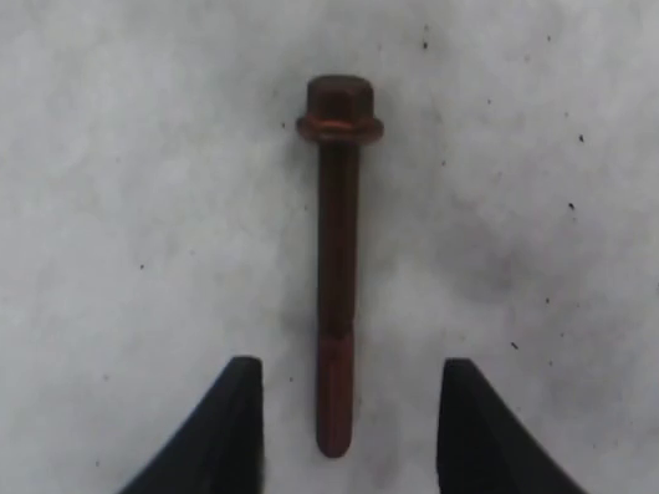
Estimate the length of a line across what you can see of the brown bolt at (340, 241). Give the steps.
Physical span ≈ 9.3 cm
Edge pixels: (340, 75), (340, 456)
Apparent span = 456 - 75 = 381 px
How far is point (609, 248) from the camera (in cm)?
15.9
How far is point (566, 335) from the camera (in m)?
0.162
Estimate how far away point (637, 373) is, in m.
0.169
